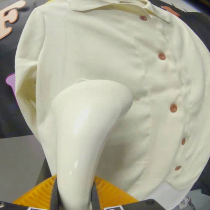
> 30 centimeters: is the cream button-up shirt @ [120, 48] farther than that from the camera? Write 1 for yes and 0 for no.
0
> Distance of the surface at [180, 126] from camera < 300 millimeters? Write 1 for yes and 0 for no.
1
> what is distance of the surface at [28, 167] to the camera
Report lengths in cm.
16.8 centimeters
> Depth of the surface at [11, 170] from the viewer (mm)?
148 millimeters
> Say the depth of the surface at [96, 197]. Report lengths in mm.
76 millimeters
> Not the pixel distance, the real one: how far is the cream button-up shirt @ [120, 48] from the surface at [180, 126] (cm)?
19.3 centimeters
